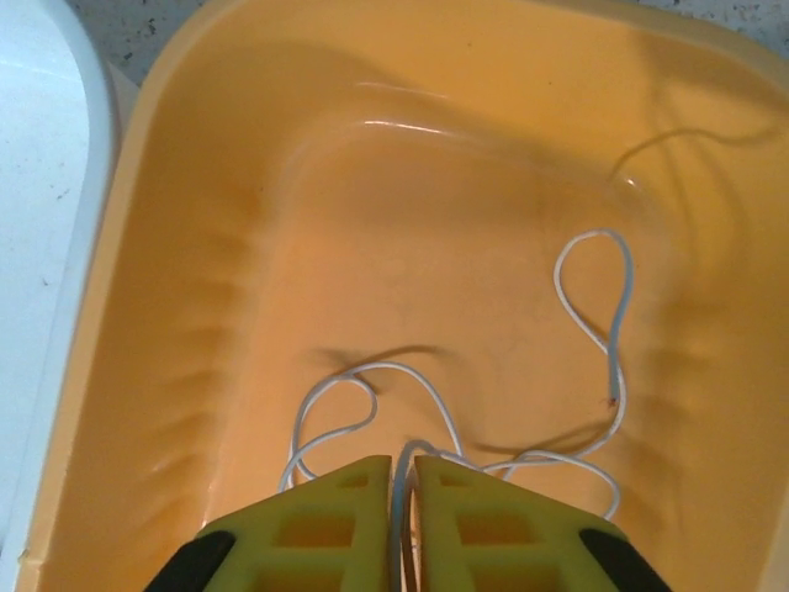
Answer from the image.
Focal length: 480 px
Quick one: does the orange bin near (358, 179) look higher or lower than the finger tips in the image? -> higher
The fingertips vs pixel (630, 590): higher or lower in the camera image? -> higher
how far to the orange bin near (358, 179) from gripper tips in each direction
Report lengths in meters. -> left 0.015, up 0.036, forward 0.099
